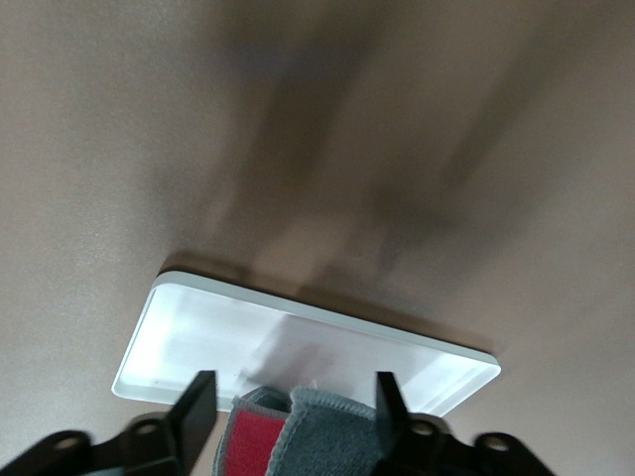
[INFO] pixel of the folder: folder not visible
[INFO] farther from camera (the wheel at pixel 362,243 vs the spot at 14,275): no wheel visible
